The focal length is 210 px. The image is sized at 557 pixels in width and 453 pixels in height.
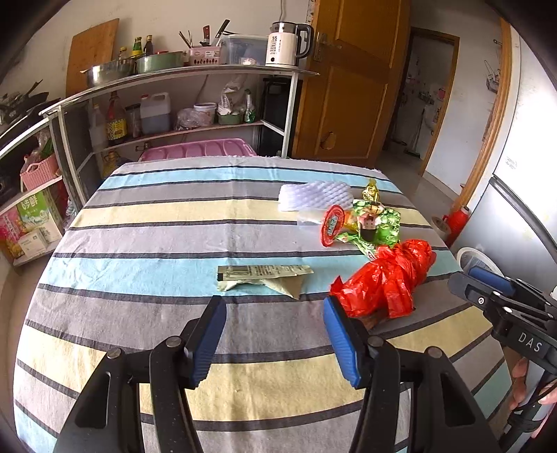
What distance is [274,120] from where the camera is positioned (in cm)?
106.6

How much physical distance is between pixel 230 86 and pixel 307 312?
1033 millimetres

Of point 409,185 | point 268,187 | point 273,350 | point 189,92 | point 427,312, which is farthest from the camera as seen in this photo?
point 409,185

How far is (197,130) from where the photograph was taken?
941 mm

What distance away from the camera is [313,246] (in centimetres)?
23.2

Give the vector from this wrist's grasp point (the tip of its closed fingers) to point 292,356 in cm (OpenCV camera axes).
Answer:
(1.2, 4.9, 1.4)

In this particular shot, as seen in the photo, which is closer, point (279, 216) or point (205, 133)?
point (279, 216)

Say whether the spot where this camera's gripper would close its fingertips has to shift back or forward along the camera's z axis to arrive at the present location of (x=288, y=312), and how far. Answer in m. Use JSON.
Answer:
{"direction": "forward", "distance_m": 0.041}

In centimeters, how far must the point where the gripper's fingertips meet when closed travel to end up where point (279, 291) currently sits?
5.1

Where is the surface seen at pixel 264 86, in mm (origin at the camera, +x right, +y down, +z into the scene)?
(-69, -944, 1036)

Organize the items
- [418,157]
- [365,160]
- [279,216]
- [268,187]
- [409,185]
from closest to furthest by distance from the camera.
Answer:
[279,216] → [268,187] → [365,160] → [409,185] → [418,157]

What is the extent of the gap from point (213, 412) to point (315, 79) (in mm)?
1227

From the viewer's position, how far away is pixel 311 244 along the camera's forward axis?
233mm

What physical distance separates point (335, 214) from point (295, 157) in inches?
41.30

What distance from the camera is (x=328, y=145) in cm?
119.0

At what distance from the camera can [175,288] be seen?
17.3 centimetres

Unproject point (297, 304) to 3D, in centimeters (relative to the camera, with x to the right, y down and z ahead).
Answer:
(1.8, 5.2, 17.8)

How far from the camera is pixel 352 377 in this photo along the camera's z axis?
65mm

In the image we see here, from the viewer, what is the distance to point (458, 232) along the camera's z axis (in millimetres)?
875

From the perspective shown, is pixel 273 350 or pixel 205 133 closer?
pixel 273 350

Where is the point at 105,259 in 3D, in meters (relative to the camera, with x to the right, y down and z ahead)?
(-0.187, 0.017, 0.180)

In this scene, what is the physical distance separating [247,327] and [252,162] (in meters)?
0.303

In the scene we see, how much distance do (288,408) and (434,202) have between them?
2.179 metres

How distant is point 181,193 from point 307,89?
97.8 cm

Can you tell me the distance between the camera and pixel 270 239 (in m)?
0.233

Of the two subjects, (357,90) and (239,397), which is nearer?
(239,397)

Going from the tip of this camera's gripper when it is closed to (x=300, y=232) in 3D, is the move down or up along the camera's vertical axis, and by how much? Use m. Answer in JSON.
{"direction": "up", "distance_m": 0.048}
